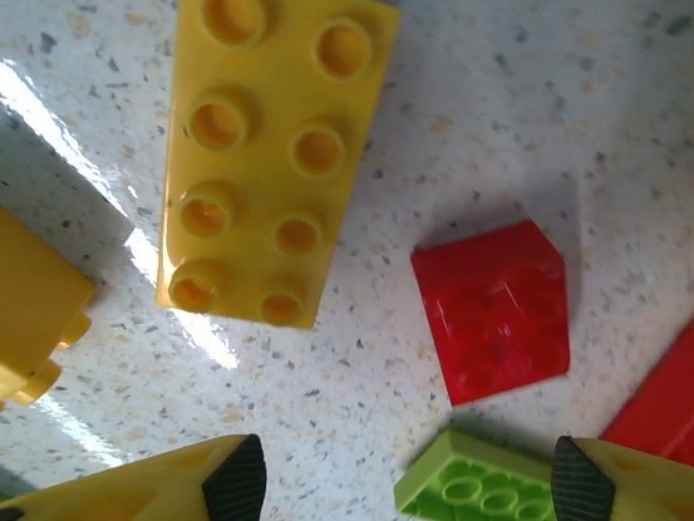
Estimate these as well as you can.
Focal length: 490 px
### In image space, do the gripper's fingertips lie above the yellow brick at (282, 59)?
no

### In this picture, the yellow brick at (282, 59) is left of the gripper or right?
left

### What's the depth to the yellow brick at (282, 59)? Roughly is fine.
7 cm

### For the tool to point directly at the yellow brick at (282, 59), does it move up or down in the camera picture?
up

